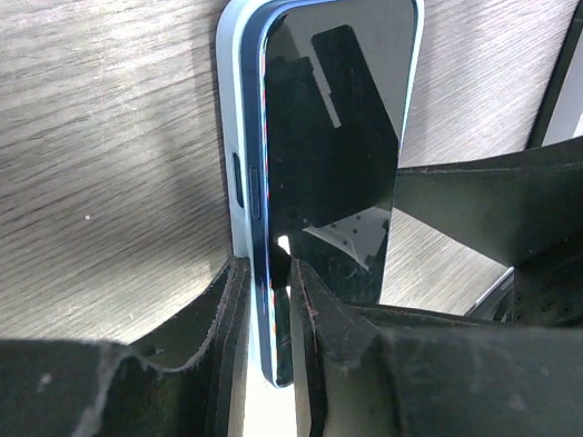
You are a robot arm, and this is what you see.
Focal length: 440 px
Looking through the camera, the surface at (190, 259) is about 0.144 m away.
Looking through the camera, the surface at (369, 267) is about 0.189 m away.
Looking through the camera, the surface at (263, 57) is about 0.109 m away.
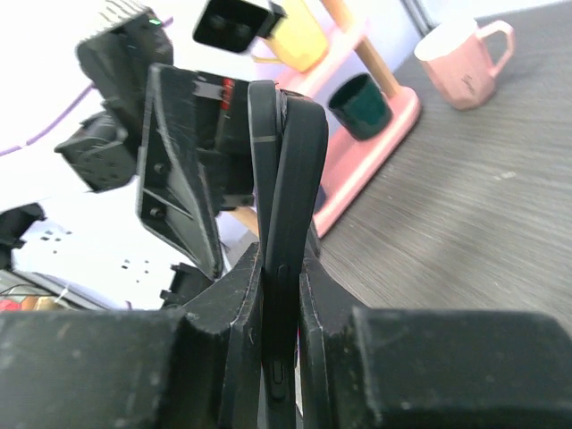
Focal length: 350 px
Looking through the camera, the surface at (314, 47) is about 0.519 m away.
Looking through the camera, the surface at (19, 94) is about 0.638 m away.
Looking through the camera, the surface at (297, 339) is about 0.112 m away.
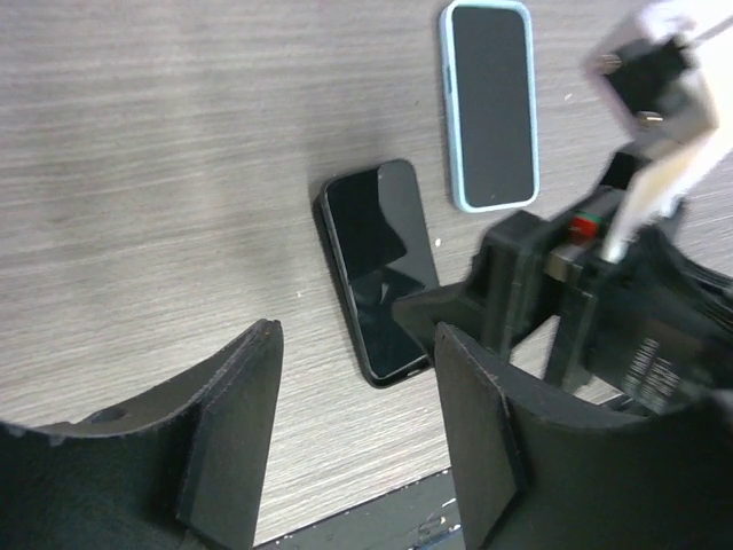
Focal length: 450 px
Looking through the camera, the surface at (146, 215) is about 0.268 m away.
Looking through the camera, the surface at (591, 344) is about 0.169 m away.
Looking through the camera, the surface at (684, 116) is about 0.124 m away.
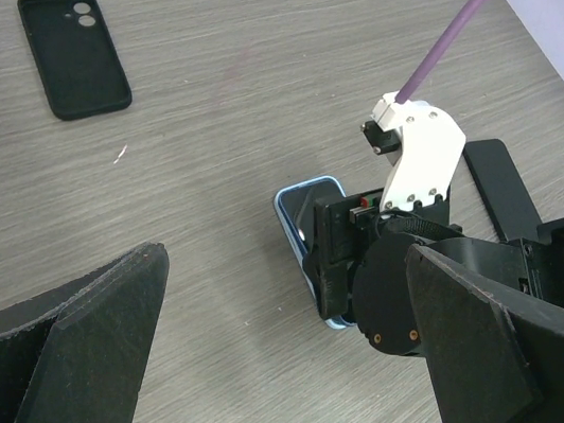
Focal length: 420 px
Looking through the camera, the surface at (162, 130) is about 0.427 m away.
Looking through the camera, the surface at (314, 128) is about 0.480 m away.
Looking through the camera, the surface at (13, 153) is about 0.379 m away.
